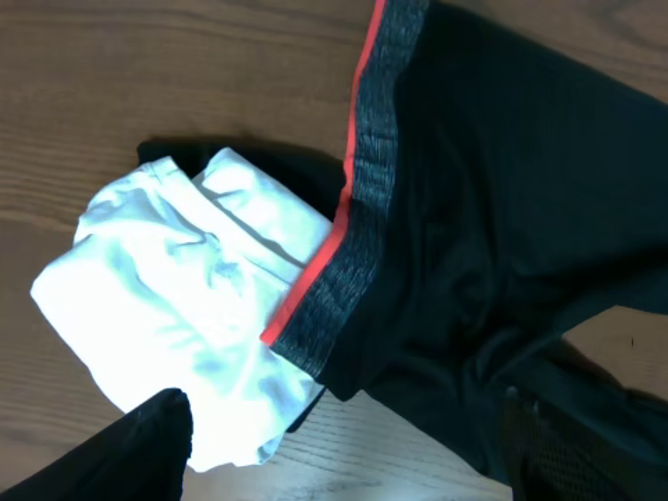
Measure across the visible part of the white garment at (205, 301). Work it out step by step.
Real size ≈ 21.2 cm
Edge pixels: (87, 210), (319, 390)
Apparent size = sqrt((319 - 87)^2 + (390 - 210)^2) = 294 px
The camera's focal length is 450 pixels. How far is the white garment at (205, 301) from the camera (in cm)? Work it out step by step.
Distance = focal length * real size / apparent size = 450 * 21.2 / 294 = 32.4 cm
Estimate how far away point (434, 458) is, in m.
0.384
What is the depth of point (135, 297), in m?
0.316
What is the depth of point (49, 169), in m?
0.416
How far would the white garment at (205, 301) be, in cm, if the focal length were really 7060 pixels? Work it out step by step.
Distance = focal length * real size / apparent size = 7060 * 21.2 / 294 = 509.1 cm
